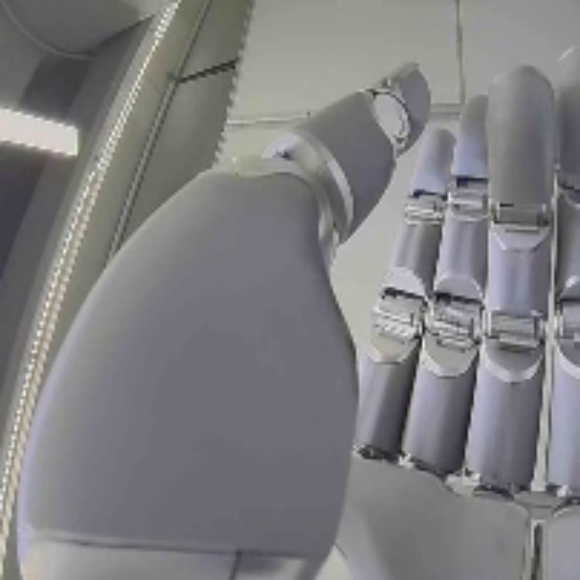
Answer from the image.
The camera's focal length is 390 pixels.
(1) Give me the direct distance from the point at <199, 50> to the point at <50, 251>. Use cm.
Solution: My estimate is 108.2 centimetres.
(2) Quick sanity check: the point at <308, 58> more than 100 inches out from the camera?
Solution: no
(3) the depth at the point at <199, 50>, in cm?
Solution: The camera is 184.0 centimetres from the point at <199, 50>.
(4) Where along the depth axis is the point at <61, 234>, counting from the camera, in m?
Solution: Close to 1.452 metres.
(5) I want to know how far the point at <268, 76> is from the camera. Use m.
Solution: I'd say 1.417 metres.
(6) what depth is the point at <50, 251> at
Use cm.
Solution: Approximately 144.7 centimetres.
